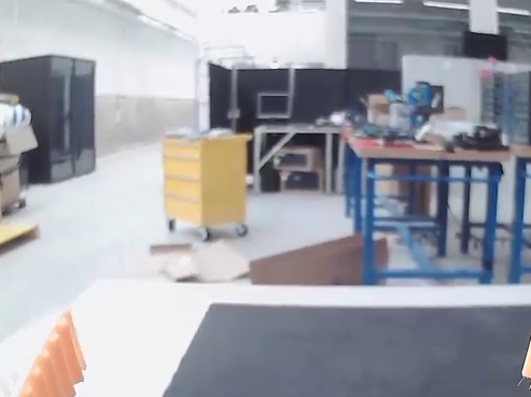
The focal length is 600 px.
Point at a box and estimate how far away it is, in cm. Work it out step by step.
Location: (293, 157)
Endpoints: (275, 159), (322, 159)
Span in pixels = 322 - 275 = 47 px
Physical span: about 69.9 cm
Depth = focal length * physical span / span in pixels = 600 * 69.9 / 47 = 892.3 cm
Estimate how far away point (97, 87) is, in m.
8.94
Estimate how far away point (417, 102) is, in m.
4.19
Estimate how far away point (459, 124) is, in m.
3.45
